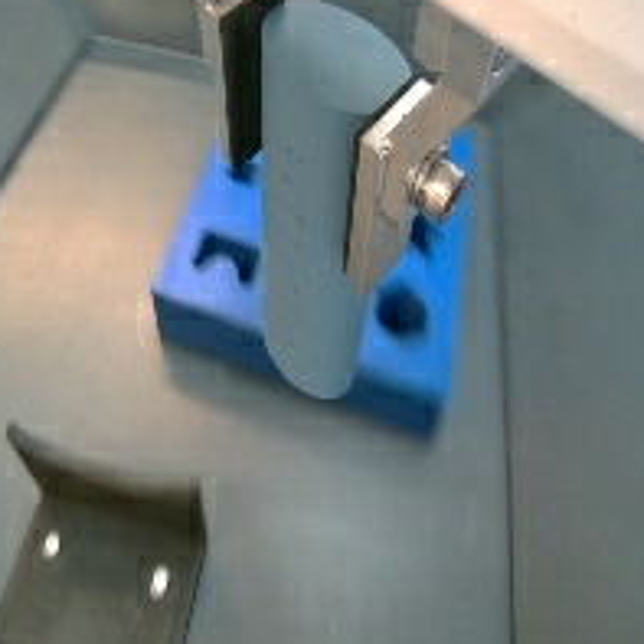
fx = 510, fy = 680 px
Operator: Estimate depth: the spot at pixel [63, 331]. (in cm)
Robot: Maybe 41.0 centimeters.
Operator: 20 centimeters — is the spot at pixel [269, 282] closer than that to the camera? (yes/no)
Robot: Yes.
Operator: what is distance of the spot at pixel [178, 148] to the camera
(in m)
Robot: 0.520 meters or so.
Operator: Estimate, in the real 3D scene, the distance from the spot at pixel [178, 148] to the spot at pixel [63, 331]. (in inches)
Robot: Estimated: 7.5 inches.
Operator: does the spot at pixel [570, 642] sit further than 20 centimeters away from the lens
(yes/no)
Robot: Yes.
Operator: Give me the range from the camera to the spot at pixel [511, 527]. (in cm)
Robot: Around 38.1 centimeters.
